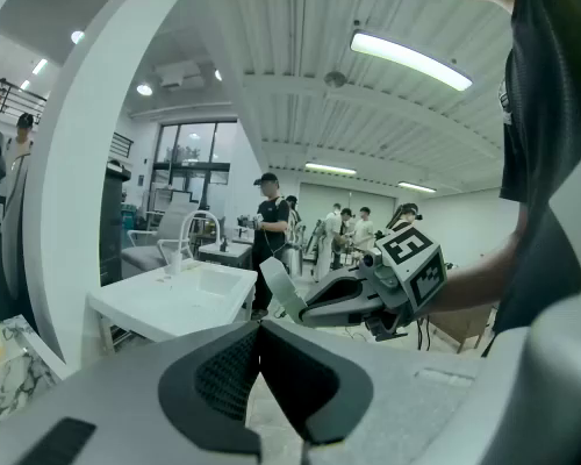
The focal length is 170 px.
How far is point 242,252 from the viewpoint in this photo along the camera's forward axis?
1771mm

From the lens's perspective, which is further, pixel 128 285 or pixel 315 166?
pixel 315 166

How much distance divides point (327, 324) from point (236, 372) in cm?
18.3

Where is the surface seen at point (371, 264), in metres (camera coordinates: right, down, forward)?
(0.119, 0.047, 0.251)

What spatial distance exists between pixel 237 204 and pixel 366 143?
4.064 m

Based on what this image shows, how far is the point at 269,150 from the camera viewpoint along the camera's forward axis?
12.774 feet

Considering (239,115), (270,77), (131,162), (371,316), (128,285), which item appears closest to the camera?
(371,316)

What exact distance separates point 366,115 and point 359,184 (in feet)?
11.709

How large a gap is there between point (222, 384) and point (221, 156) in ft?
21.090

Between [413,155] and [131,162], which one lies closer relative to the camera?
[413,155]

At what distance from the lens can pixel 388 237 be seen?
0.253m

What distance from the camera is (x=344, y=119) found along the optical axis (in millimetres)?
2584

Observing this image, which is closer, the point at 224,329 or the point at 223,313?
the point at 224,329

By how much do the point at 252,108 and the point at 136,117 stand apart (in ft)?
20.344

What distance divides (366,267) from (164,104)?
7184 mm

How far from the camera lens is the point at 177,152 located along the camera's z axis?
5.221 m

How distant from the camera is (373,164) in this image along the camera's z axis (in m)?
4.231

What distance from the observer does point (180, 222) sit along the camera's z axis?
1361 mm

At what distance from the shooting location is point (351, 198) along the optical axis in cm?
585.4

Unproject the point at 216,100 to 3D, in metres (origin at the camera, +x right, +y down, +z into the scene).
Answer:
(-2.091, -4.038, 4.230)

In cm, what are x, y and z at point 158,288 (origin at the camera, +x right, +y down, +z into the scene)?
(-55.8, 25.0, 60.5)

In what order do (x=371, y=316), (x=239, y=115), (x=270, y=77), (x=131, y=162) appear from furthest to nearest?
1. (x=131, y=162)
2. (x=239, y=115)
3. (x=270, y=77)
4. (x=371, y=316)

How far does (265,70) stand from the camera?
5.359 ft
